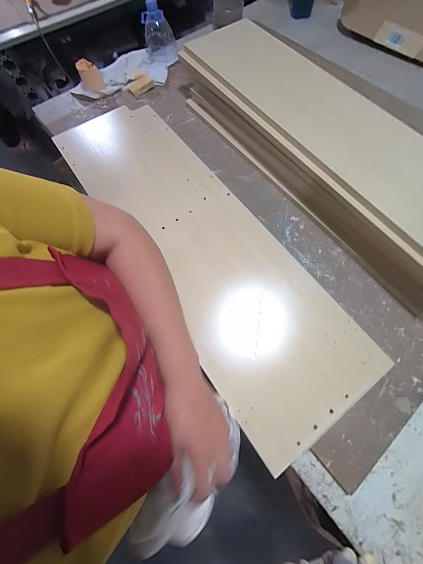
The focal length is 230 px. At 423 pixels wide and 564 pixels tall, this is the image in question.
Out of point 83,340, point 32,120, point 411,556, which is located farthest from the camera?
point 32,120

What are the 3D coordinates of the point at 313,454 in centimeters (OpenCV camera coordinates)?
(16.5, 27.5, 37.0)

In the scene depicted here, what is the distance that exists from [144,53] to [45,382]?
1035 millimetres

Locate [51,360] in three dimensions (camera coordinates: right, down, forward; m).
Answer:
(-0.112, 0.054, 0.170)

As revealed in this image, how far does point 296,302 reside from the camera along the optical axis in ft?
1.232

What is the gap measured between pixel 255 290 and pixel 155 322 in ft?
0.589

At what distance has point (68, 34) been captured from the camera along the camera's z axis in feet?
3.413

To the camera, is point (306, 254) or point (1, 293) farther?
point (306, 254)

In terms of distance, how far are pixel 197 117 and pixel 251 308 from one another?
583 millimetres

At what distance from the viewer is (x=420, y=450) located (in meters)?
0.362

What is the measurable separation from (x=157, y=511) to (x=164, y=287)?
244 mm

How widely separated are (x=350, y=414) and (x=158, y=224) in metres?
0.473

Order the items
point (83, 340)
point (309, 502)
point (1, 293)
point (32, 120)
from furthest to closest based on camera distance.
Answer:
1. point (32, 120)
2. point (309, 502)
3. point (83, 340)
4. point (1, 293)

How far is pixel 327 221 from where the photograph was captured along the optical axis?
473 mm

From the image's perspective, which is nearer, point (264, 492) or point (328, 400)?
point (328, 400)

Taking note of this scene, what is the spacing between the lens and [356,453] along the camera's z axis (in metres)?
0.354

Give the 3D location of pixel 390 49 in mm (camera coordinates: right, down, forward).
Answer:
(578, -751, 681)

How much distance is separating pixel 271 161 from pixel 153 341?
48.3 centimetres

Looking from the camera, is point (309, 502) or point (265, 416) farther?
point (309, 502)

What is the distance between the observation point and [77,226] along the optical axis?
0.750 feet

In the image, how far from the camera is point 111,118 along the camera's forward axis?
570 millimetres

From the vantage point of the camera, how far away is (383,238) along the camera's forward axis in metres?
0.418

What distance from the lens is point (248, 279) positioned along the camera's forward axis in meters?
0.398
